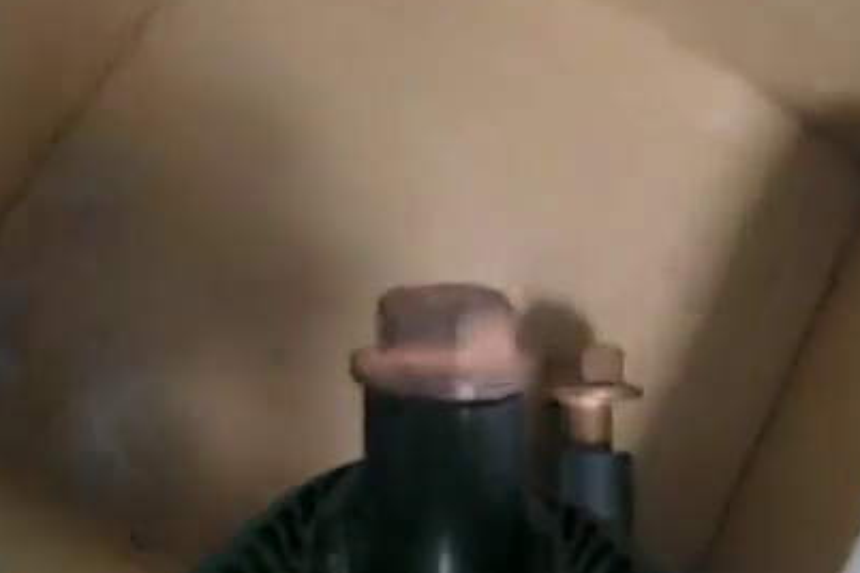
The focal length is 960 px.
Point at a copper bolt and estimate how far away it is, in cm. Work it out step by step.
Location: (589, 400)
Edge pixels: (568, 433), (623, 364)
Apparent size = √((623 - 568)² + (433 - 364)²) = 88 px
True size ≈ 1.7 cm
Distance = focal length · true size / apparent size = 960 · 1.7 / 88 = 18.5 cm
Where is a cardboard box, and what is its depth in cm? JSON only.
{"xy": [270, 63], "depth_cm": 20.3}
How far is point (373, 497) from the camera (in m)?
0.11
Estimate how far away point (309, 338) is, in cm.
19.2
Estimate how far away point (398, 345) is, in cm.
11.0
